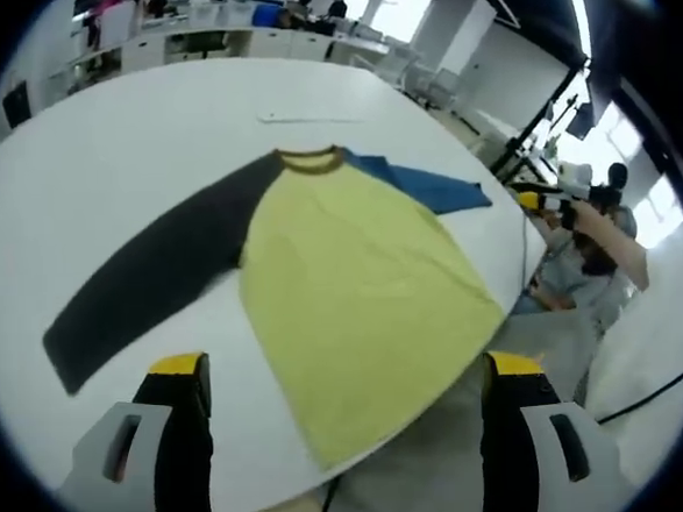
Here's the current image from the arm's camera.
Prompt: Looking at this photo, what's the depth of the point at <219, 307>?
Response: It's roughly 23.4 centimeters from the lens.

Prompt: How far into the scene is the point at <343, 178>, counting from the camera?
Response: That's 41.2 centimeters.

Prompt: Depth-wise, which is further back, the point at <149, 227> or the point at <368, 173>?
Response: Farther: the point at <368, 173>

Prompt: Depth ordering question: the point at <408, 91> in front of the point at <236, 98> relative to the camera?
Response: no

